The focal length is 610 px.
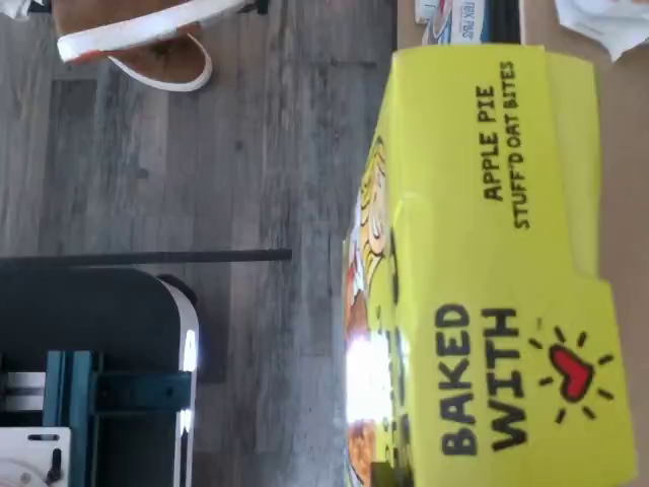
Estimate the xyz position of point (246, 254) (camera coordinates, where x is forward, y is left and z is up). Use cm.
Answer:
(103.4, 14.6, 0.1)

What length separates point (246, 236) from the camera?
3.413ft

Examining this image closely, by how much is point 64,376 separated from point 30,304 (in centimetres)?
12.0

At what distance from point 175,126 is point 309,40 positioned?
0.287 meters

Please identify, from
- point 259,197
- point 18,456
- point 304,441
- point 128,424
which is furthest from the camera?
point 259,197

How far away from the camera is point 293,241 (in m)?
1.038

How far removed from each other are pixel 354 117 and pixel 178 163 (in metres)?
0.318

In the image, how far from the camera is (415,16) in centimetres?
103.3

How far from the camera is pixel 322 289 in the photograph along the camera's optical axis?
102.3 cm

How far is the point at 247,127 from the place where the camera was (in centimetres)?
107.8

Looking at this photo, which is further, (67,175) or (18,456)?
(67,175)

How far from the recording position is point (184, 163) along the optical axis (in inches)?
41.95

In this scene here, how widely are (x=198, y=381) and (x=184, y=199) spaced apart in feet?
1.015

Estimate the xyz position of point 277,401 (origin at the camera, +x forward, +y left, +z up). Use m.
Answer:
(0.987, 0.090, -0.236)

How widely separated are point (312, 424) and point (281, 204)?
0.369 metres

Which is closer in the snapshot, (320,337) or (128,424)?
(128,424)

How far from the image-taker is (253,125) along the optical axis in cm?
107.9

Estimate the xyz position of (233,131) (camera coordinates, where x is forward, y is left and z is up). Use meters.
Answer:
(1.077, 0.175, 0.217)

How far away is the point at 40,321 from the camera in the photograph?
674 millimetres

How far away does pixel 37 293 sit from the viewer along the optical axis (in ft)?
2.230

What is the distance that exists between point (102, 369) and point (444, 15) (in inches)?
25.40

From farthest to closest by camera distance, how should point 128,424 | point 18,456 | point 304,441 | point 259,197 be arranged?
point 259,197 > point 304,441 > point 128,424 > point 18,456

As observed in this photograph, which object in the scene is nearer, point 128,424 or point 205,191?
point 128,424
